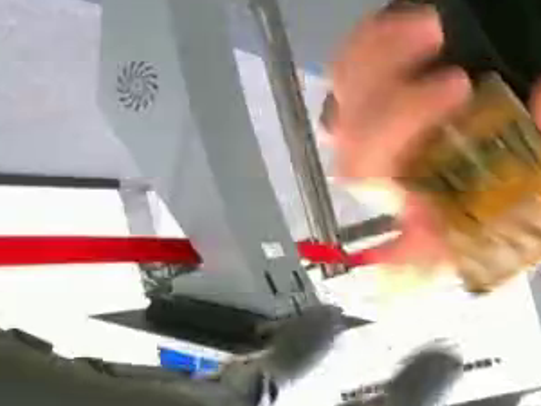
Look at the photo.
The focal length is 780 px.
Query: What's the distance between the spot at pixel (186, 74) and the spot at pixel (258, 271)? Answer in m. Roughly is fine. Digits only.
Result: 0.4
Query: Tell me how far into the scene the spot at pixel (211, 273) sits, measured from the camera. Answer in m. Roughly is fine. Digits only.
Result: 1.4
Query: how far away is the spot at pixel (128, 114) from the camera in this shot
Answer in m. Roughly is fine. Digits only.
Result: 1.5
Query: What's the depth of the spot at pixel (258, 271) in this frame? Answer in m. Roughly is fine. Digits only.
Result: 1.4
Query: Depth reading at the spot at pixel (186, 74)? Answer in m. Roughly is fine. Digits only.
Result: 1.5
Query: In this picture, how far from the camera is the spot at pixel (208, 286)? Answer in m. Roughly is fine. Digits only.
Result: 1.4
